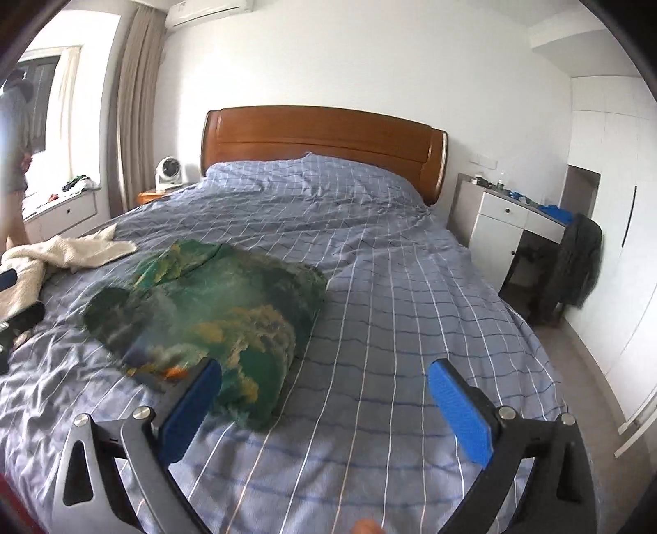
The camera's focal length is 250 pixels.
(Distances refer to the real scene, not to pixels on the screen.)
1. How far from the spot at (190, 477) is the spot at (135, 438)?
The segment joining the spot at (135, 438) and the spot at (190, 477) has a length of 0.19 m.
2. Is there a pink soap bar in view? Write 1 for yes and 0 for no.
0
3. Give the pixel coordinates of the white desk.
(509, 221)
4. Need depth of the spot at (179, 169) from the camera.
From the lens, the spot at (179, 169) is about 1.69 m away.
